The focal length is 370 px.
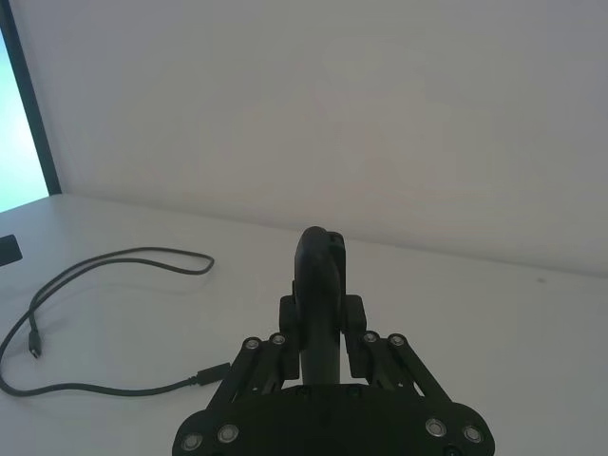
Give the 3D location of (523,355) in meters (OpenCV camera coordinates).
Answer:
(0.229, 0.134, 0.388)

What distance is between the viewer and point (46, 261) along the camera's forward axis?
0.528m

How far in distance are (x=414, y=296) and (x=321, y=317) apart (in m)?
0.355

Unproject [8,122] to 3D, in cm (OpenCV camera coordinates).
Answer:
(-61.9, -22.0, 76.8)

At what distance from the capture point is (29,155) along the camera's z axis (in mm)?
793

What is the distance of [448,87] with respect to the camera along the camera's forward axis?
498mm

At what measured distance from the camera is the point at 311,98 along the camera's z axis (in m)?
0.565

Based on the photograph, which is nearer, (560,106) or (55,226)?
(560,106)

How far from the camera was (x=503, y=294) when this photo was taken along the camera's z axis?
48.7 cm

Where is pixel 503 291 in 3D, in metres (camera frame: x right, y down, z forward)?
(0.264, 0.085, 0.496)

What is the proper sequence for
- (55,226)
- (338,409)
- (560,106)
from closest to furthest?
(338,409) < (560,106) < (55,226)

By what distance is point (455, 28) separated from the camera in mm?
466

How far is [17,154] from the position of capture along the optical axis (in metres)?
0.809

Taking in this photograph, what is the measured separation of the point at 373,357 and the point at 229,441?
0.065 m

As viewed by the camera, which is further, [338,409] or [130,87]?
[130,87]

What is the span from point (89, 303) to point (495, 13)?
606mm

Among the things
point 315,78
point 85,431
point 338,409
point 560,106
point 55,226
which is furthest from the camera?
point 55,226

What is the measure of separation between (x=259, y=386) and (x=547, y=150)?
522 millimetres

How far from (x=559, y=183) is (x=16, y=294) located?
28.57 inches

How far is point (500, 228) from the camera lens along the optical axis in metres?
0.559

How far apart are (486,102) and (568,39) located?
10.5cm

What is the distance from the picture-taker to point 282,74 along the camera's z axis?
0.561 m
